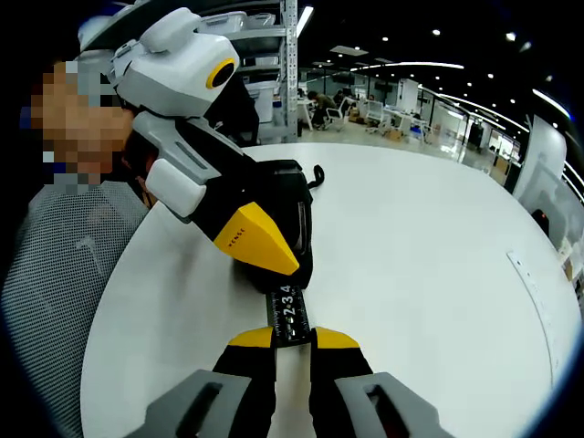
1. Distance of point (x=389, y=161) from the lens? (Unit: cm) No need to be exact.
Approximately 40 centimetres.
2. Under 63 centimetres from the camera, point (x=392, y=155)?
Yes.
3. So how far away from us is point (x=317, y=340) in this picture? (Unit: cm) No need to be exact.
Approximately 9 centimetres.
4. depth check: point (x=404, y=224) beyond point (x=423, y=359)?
Yes.
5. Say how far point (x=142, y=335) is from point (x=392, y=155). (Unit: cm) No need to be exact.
Approximately 60 centimetres.
